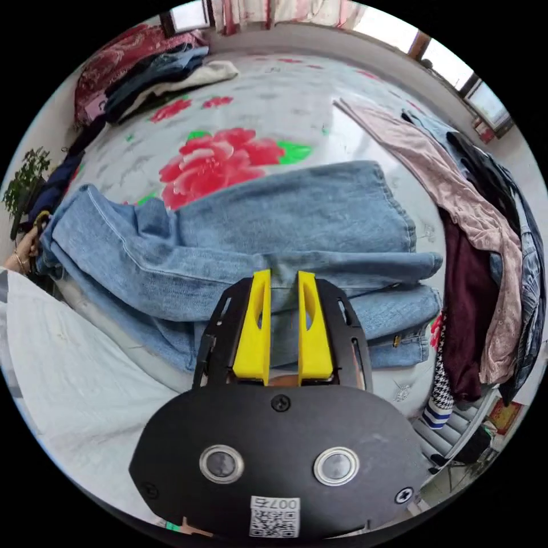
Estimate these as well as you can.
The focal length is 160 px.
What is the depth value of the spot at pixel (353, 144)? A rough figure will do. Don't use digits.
Two hundred twenty-five millimetres.
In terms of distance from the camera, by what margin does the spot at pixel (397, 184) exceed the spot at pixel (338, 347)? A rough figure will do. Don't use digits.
One hundred fifty-one millimetres.
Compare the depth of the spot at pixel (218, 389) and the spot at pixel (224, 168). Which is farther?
The spot at pixel (224, 168).
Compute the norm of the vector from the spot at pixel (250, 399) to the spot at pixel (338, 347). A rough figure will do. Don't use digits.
Forty-three millimetres.
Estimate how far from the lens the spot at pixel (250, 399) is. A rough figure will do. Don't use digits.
Forty-five millimetres.
